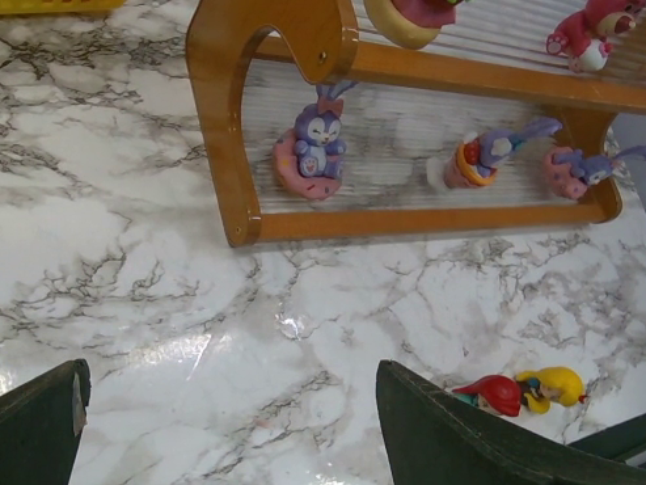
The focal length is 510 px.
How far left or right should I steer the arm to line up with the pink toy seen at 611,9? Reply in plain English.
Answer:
Best guess: 0.249 m to the right.
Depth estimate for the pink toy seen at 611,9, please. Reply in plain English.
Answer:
Approximately 0.343 m.
